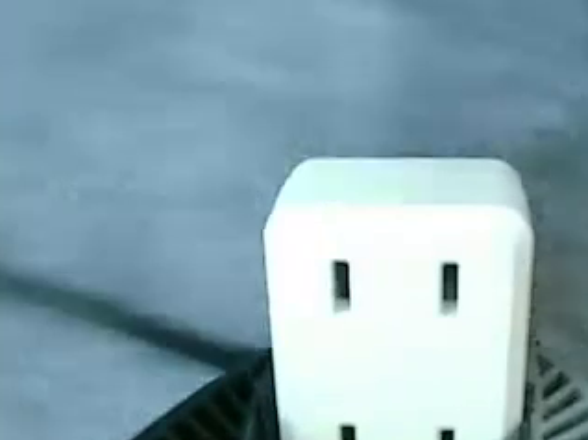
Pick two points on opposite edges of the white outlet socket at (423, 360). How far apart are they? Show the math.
True span ≈ 3.3 cm
Edge pixels: (272, 359), (526, 362)
Span in the image = √((526 - 272)² + (362 - 359)²) = 254 px
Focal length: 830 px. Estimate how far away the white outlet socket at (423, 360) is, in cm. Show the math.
Depth = focal length × true span / span in the image = 830 × 3.3 / 254 = 10.8 cm
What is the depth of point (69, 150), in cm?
12.9
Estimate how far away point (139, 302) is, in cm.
13.8
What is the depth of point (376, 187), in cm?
10.4
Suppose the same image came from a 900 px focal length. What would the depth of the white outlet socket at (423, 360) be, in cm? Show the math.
Depth = focal length × true span / span in the image = 900 × 3.3 / 254 = 11.7 cm
